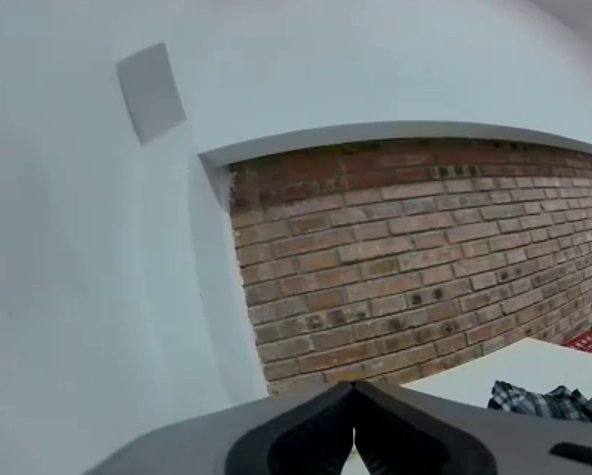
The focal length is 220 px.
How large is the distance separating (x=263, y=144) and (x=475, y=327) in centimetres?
88.3

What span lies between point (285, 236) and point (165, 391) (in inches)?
20.13

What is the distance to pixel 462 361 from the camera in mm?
529

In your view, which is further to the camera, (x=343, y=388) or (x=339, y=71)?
(x=339, y=71)

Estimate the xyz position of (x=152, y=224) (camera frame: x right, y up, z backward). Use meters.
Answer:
(-0.341, 0.037, -0.515)

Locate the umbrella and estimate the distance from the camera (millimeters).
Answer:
[543, 401], 91 millimeters

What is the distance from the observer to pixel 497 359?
31.9 centimetres

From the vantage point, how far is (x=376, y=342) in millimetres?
589

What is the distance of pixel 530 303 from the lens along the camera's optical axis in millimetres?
526

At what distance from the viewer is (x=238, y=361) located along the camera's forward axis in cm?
51.9

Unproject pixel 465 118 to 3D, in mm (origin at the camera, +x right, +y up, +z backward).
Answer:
(508, 410, -557)

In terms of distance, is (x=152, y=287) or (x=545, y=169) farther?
(x=545, y=169)

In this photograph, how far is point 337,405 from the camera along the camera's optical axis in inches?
3.07

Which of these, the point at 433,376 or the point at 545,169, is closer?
the point at 433,376

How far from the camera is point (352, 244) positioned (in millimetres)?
663

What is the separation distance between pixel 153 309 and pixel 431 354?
30.65 inches

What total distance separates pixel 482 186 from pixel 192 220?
3.082 ft

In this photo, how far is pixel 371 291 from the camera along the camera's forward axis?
62.4 cm
